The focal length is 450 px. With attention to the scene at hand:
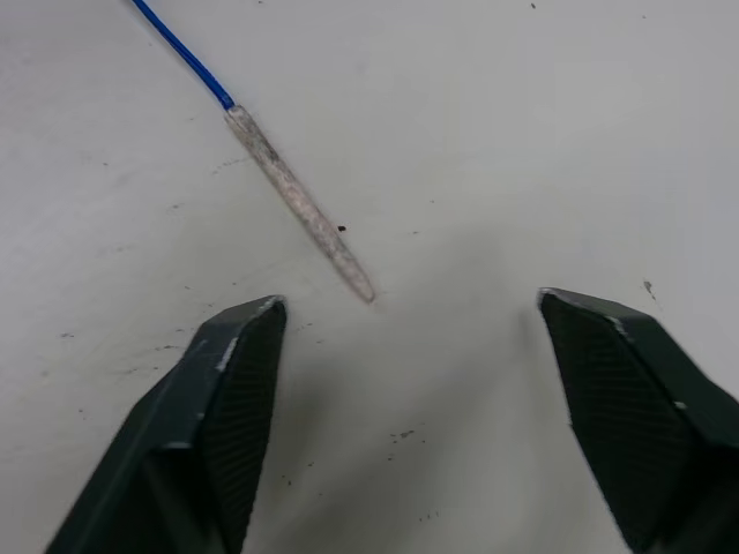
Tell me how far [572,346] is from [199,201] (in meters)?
0.086

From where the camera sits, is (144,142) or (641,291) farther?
(641,291)

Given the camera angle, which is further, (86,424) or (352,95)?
(352,95)

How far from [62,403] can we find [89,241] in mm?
33

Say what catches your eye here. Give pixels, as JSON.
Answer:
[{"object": "dark blue lace", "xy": [300, 202]}]

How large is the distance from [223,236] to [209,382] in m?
0.048

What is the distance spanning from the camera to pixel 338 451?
99 millimetres

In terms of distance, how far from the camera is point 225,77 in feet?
0.360

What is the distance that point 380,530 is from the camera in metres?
0.098

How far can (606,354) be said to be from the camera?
7.4 cm

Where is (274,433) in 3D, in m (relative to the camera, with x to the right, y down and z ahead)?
(-0.020, 0.034, 0.096)

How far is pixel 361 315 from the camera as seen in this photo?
107 mm

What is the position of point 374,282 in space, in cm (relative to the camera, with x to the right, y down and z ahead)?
(0.2, 0.2, 11.0)

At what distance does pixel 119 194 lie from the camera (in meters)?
0.100

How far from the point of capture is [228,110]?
0.354ft

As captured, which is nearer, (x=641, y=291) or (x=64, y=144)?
(x=64, y=144)

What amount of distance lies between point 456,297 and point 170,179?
73mm

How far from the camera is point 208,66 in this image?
0.359 ft
